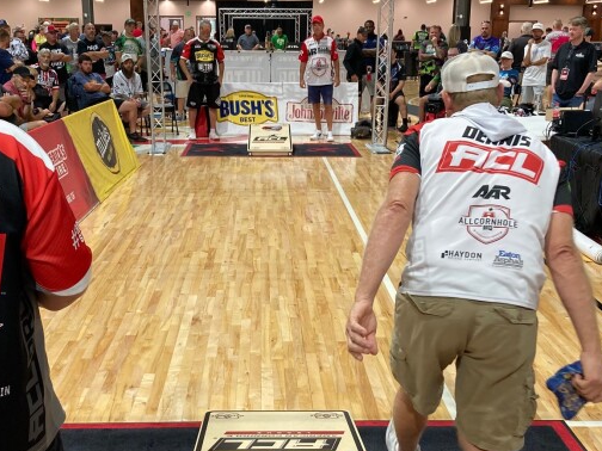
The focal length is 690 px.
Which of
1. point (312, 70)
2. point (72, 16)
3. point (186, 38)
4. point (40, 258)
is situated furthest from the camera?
point (72, 16)

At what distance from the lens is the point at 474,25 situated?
1008 inches

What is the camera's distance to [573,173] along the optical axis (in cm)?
738

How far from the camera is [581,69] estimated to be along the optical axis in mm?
10298

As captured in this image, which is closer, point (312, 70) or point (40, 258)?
point (40, 258)

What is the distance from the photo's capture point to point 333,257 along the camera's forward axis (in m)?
6.40

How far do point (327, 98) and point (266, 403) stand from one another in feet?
31.1

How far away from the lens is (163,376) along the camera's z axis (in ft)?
13.4

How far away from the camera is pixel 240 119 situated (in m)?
13.3

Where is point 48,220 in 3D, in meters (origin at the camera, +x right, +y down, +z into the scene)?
(-0.54, -0.01, 1.43)

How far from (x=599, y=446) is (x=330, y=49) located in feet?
32.2

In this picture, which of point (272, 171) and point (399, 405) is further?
point (272, 171)

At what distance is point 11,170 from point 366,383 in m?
3.08

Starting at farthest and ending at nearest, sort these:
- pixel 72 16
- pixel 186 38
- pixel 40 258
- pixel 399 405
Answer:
pixel 72 16 → pixel 186 38 → pixel 399 405 → pixel 40 258

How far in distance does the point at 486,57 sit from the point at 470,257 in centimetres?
74

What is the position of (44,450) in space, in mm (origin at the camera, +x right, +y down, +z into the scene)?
(-601, 528, 1582)

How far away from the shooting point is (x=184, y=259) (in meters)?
6.24

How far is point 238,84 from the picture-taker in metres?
13.1

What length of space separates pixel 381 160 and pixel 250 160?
6.91ft

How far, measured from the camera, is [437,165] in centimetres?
236

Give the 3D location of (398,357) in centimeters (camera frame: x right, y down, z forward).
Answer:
(36, 49, 255)

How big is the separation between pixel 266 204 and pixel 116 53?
25.4 feet

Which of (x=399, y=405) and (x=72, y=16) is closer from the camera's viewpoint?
(x=399, y=405)
